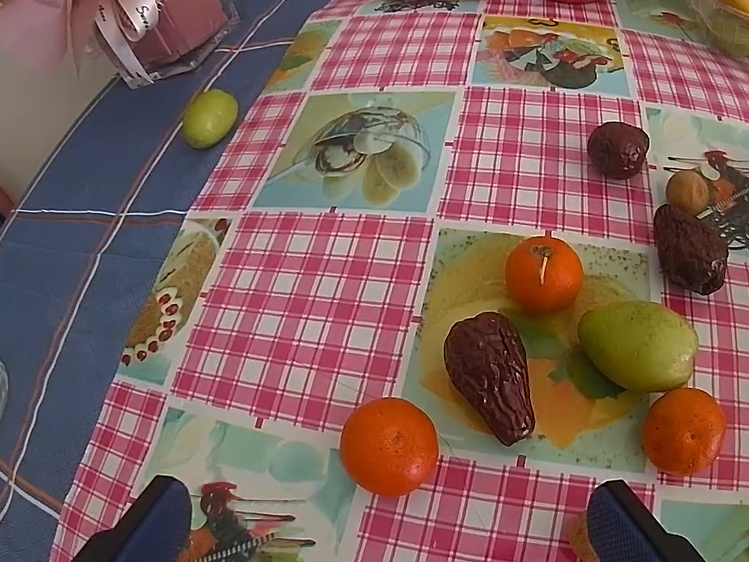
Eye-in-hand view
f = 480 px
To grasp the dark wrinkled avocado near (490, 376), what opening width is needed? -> Around 1.2in
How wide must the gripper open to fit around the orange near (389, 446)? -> Around 1.5in
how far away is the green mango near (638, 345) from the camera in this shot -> Around 6.6in
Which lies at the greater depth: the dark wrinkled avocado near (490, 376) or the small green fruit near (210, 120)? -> The small green fruit
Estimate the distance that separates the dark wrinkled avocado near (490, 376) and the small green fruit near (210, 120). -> Around 10.9in
